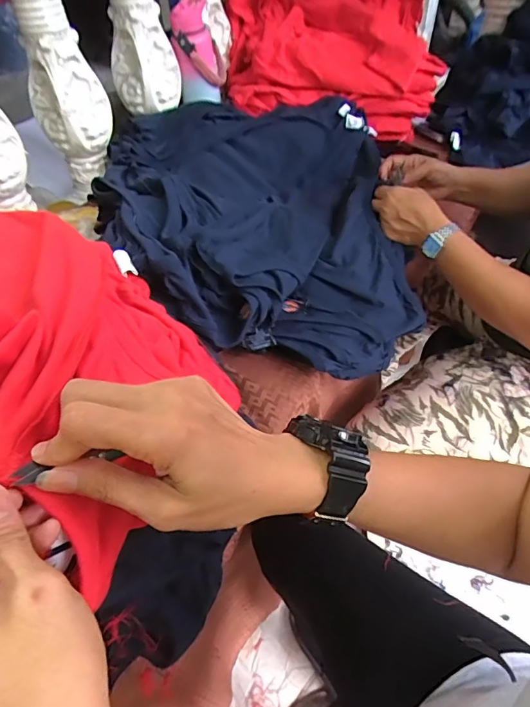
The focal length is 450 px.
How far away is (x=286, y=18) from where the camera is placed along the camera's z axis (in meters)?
1.069

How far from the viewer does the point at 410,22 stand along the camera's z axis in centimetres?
111.5

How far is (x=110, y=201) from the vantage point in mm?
651

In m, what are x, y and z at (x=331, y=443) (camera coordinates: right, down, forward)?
(0.040, 0.054, 0.271)

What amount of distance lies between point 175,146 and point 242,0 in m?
0.474

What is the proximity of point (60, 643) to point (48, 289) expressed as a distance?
0.250 meters

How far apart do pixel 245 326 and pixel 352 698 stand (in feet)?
1.532

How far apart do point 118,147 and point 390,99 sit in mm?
612

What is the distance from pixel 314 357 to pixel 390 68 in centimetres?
78.5

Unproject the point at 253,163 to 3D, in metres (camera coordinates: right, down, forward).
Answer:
(-0.023, -0.384, 0.910)

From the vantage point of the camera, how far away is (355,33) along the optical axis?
1.067 metres

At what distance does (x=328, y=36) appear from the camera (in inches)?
41.78

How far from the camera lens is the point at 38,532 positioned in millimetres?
228

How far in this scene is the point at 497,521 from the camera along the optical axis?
0.308 m

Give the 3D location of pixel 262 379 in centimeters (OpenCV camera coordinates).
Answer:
(-0.3, 3.6, 61.9)

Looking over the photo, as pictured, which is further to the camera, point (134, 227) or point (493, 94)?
point (493, 94)

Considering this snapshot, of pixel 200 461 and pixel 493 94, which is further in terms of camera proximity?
pixel 493 94

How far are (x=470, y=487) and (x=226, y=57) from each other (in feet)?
3.679

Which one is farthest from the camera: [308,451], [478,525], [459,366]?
[459,366]

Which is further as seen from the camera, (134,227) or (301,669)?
(301,669)

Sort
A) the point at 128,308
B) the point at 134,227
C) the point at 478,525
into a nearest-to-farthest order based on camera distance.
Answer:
the point at 478,525, the point at 128,308, the point at 134,227

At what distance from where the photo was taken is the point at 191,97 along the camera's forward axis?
103.9 cm

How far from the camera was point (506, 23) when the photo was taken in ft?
3.828
